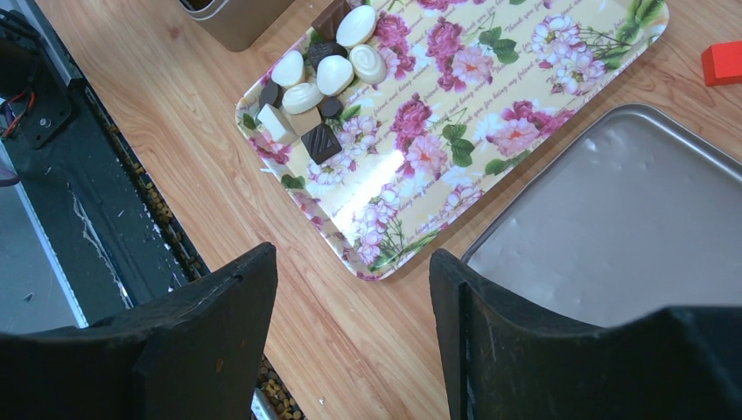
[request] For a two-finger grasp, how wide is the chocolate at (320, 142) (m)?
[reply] 0.026
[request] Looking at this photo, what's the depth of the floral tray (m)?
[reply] 0.296
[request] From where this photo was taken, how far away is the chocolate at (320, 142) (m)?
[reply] 0.314
